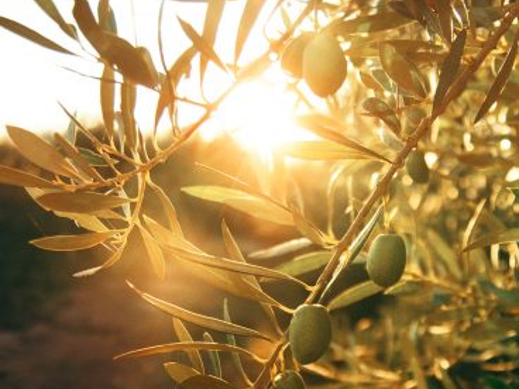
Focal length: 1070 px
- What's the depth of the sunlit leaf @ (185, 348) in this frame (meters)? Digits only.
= 0.419
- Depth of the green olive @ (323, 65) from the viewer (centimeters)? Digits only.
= 39.1
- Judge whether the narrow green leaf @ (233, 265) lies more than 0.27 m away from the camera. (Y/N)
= Y
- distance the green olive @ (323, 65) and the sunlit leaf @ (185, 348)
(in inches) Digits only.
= 4.8
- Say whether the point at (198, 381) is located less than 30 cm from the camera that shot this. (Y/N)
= N
